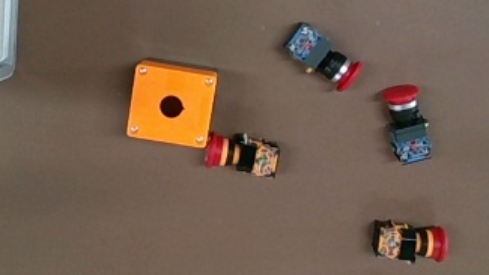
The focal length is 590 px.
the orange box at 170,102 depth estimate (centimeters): 56
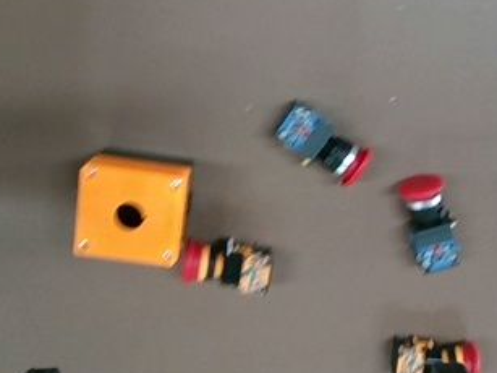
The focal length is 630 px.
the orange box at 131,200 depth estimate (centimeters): 47
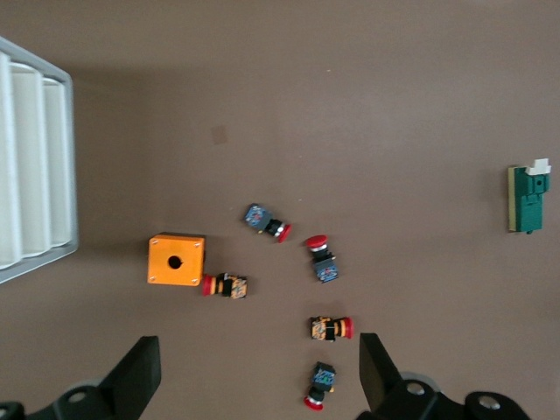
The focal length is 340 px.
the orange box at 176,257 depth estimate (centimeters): 53
